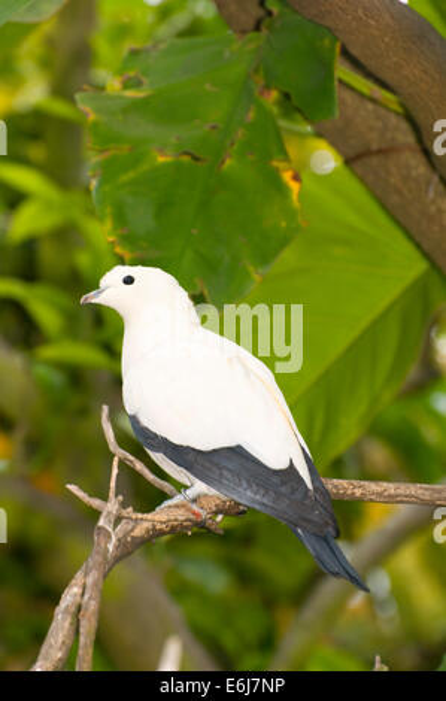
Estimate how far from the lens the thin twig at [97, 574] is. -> 4.0 ft
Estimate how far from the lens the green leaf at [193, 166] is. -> 6.3 ft
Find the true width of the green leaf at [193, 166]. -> 0.8 ft
